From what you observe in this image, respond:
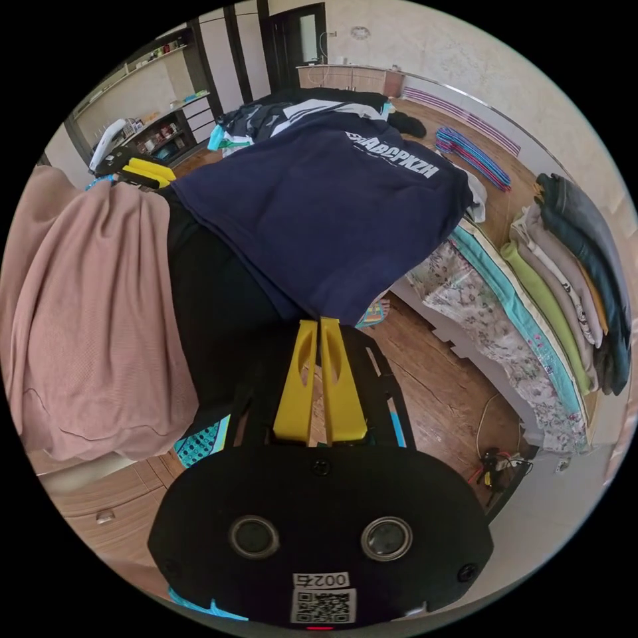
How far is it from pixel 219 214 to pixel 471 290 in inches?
23.53

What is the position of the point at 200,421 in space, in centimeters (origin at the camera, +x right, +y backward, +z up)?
(-13.6, -16.3, -11.3)

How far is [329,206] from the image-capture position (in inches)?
9.66

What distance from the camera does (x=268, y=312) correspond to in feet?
0.602

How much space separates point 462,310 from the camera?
19.22 inches

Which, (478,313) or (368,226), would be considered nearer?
(368,226)

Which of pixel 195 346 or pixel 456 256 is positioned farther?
pixel 456 256

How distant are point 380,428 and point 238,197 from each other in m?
0.321

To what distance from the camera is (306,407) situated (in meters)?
0.067

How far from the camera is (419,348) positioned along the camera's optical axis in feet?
2.746

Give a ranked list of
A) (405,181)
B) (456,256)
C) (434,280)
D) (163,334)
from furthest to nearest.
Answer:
(434,280) > (456,256) > (405,181) > (163,334)

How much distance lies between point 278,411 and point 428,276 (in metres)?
0.598

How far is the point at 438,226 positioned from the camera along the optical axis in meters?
0.308

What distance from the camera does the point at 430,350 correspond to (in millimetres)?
831

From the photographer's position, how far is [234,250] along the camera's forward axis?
17.5cm

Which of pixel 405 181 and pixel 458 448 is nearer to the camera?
pixel 405 181

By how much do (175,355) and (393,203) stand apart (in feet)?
1.262

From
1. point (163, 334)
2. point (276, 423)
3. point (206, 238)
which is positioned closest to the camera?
point (276, 423)

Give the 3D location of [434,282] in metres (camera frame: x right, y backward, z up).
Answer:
(0.351, -0.499, 0.118)

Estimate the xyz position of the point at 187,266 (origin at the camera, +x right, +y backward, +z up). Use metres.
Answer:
(-0.132, -0.151, 0.054)

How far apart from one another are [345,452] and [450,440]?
1.097 meters

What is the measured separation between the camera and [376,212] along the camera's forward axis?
0.261 meters

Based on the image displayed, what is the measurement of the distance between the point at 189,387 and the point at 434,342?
0.993 m
